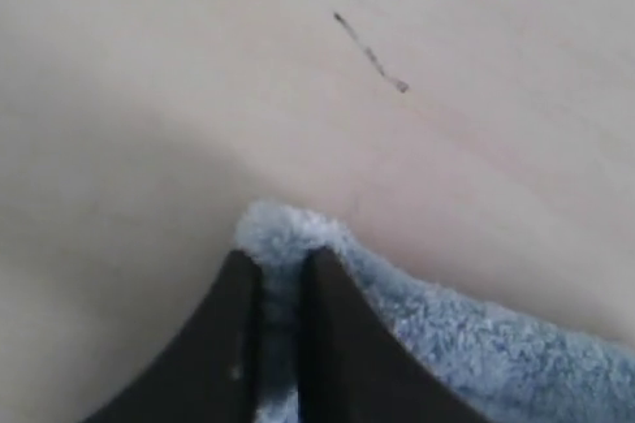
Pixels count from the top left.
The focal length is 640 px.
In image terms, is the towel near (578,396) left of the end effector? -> no
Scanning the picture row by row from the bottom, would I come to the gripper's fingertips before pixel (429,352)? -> no
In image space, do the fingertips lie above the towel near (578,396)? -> yes
